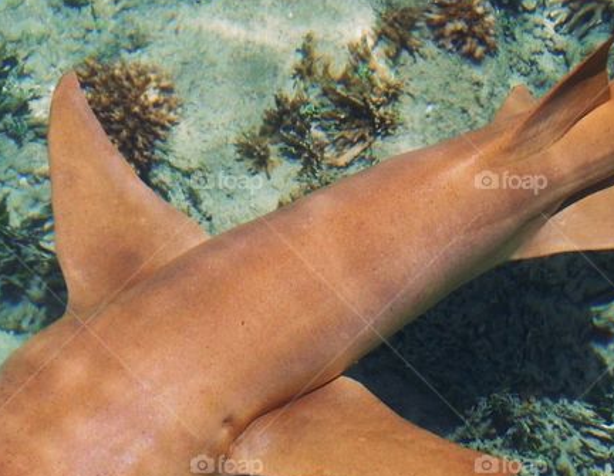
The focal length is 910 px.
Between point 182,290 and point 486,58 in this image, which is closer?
point 182,290

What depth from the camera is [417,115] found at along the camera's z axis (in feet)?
20.8

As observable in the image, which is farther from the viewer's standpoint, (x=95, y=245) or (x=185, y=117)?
(x=185, y=117)

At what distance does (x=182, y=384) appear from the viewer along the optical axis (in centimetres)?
431

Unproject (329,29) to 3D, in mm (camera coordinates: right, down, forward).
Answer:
(137, -1426, 6414)

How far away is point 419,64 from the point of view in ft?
21.1

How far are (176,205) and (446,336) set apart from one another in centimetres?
196

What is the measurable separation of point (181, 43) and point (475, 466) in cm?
356

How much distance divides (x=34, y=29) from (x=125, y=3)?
0.68 m

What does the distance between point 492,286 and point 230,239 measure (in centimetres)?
212

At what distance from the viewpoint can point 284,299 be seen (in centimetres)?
452

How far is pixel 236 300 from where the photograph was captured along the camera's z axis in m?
4.47

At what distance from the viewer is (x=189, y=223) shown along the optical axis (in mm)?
5303

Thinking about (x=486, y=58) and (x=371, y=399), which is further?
(x=486, y=58)

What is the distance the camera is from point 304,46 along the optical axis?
633 centimetres

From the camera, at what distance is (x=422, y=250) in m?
4.73

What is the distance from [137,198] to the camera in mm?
5205

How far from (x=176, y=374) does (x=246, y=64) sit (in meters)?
2.76

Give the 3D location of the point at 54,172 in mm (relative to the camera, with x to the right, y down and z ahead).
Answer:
(-1444, -376, 5134)

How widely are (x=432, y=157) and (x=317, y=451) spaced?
1623 mm

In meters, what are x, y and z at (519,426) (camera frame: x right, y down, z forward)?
(1.35, 1.22, 6.01)
